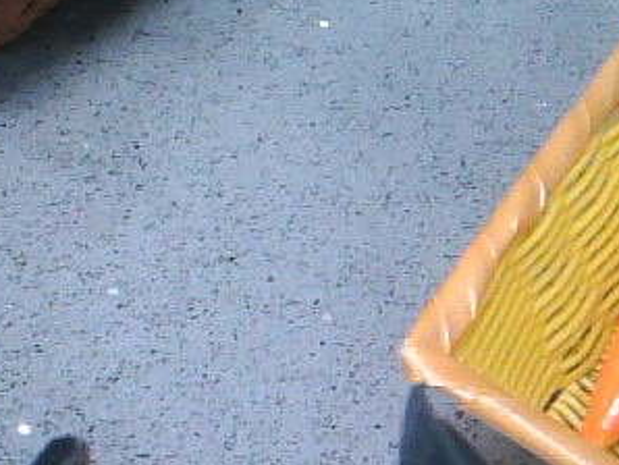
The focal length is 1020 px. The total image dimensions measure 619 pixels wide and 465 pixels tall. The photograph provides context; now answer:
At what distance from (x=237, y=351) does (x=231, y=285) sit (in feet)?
0.098

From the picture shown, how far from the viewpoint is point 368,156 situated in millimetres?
427

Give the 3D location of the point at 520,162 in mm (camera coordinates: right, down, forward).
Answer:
(86, -29, 427)

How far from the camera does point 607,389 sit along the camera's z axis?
1.078ft

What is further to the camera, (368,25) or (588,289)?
(368,25)

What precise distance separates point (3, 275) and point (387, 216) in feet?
0.494

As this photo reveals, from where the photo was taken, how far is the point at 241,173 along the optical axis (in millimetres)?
419

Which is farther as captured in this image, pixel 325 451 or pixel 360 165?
pixel 360 165

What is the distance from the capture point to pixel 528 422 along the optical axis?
0.268 meters

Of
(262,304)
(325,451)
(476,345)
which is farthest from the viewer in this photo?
(262,304)

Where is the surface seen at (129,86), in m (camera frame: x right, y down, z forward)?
(-0.080, -0.066, 0.452)

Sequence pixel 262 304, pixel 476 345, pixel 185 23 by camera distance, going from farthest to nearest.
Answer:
pixel 185 23
pixel 262 304
pixel 476 345

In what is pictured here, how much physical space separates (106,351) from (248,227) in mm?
77

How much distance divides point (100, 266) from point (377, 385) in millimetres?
114

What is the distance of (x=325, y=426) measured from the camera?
0.345 m

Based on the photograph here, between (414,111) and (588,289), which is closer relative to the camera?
(588,289)

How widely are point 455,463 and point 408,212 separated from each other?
31.0 centimetres

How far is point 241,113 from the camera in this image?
443 millimetres

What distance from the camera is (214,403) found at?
34.9 centimetres

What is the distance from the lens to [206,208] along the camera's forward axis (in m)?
0.406

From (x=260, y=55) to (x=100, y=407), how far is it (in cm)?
19.3

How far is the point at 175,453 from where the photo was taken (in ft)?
1.103

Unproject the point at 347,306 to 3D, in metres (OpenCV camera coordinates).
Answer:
(0.014, 0.027, 0.377)
